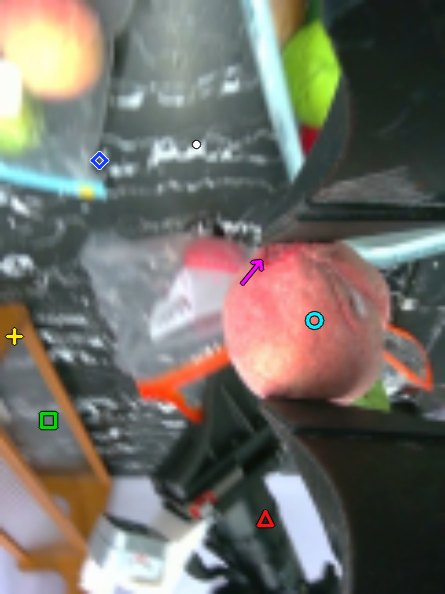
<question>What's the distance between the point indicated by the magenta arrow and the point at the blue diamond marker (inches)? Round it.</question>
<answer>13 in</answer>
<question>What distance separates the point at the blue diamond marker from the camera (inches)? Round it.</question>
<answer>16 in</answer>
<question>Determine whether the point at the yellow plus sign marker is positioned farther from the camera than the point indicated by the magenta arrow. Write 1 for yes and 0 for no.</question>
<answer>1</answer>
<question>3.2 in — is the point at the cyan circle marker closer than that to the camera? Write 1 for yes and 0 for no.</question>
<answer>0</answer>
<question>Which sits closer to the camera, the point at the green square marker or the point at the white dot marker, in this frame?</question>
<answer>the point at the white dot marker</answer>
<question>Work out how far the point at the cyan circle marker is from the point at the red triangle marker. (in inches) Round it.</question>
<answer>9 in</answer>
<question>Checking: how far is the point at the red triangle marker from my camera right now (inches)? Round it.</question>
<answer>11 in</answer>
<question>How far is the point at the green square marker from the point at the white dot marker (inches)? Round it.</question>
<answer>23 in</answer>
